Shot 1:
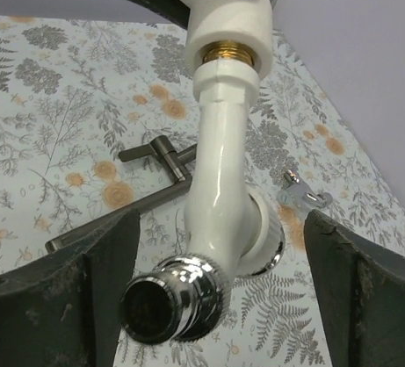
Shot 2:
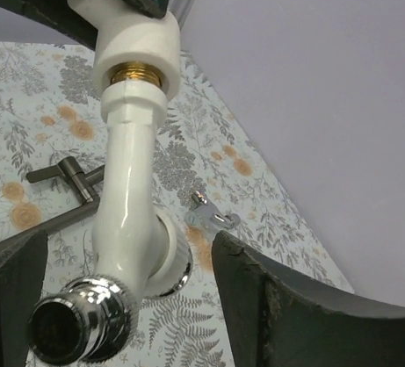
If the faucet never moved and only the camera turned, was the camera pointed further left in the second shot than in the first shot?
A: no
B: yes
A: no
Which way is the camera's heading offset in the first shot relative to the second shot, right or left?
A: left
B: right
A: left
